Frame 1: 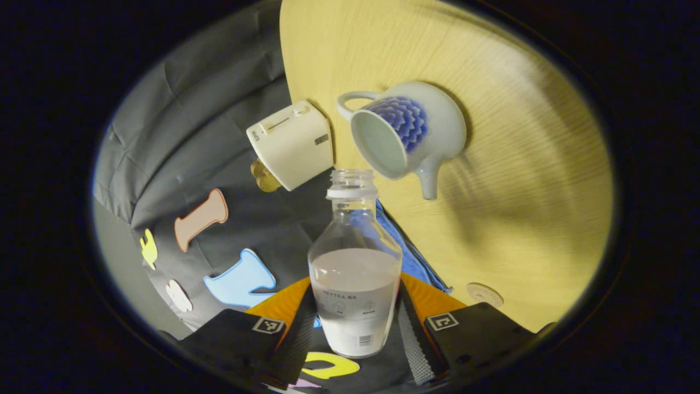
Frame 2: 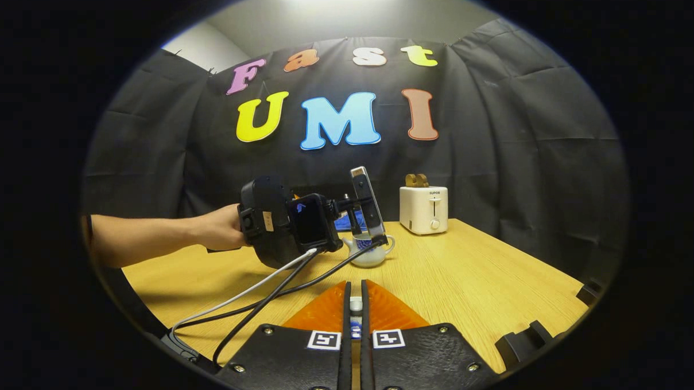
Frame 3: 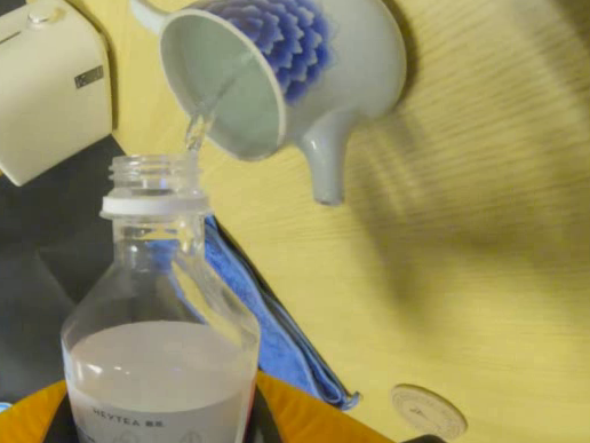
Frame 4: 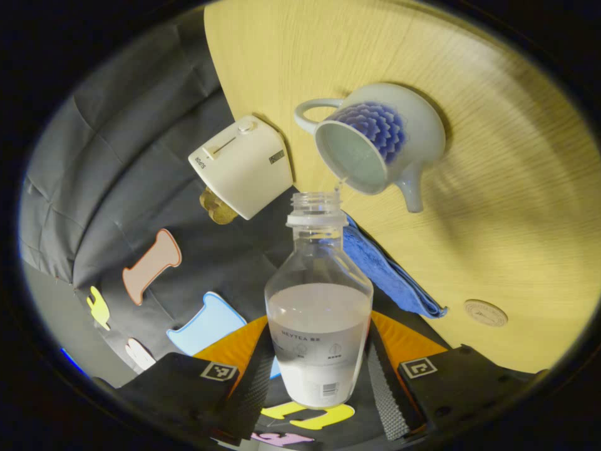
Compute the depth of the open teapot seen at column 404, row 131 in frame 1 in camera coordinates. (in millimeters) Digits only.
95
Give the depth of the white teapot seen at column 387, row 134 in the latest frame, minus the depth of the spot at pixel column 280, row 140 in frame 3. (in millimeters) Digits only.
-24
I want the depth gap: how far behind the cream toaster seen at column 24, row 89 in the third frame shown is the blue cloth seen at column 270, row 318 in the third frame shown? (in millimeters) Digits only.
195
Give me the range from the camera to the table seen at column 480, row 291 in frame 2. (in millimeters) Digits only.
188
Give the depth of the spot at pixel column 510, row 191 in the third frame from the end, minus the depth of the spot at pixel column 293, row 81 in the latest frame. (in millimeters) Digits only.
336
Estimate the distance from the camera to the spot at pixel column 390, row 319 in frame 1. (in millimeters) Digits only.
103
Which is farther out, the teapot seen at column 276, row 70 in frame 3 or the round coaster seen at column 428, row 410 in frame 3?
round coaster
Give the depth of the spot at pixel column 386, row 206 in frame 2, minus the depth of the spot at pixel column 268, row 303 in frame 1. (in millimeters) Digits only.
679
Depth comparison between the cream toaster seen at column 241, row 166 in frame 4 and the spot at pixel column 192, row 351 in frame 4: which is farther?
spot at pixel column 192, row 351 in frame 4
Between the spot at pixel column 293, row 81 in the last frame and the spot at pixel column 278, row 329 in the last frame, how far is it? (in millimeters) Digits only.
276
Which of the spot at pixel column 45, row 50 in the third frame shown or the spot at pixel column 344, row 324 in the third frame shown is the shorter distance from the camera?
spot at pixel column 45, row 50 in the third frame shown
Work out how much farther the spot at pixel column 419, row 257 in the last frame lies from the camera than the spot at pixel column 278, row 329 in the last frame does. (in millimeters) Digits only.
198
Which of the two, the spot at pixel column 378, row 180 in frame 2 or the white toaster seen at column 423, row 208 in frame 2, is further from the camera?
spot at pixel column 378, row 180 in frame 2
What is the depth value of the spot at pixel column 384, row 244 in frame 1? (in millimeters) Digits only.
102
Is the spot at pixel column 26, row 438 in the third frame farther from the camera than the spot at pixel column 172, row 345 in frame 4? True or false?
False
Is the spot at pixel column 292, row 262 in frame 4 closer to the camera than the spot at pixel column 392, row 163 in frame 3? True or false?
True
